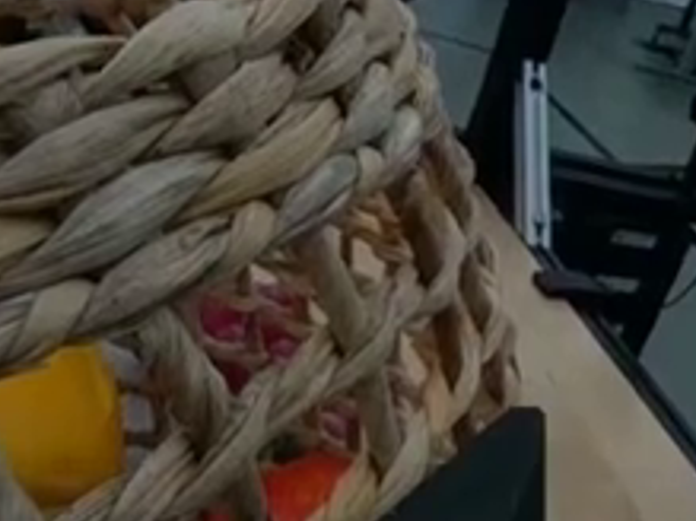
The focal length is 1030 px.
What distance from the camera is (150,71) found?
0.105 m

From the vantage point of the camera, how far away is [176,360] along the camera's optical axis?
108mm

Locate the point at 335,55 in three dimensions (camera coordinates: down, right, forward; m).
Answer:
(-0.024, -0.001, 0.123)

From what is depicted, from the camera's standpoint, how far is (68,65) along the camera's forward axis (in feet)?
0.336

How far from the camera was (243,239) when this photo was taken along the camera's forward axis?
0.110 m

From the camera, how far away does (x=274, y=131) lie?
115mm

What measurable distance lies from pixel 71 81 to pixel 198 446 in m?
0.038

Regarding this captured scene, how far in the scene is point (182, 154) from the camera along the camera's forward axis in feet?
0.354

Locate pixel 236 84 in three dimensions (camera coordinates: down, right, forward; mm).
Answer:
(-18, -11, 110)

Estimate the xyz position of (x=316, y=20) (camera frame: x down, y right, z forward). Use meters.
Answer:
(-0.028, -0.003, 0.123)

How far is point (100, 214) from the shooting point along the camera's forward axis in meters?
0.101

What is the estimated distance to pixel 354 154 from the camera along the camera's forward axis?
12.4cm

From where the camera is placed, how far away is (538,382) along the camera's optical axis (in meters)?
0.562

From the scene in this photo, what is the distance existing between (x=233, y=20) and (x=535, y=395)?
46.5 centimetres
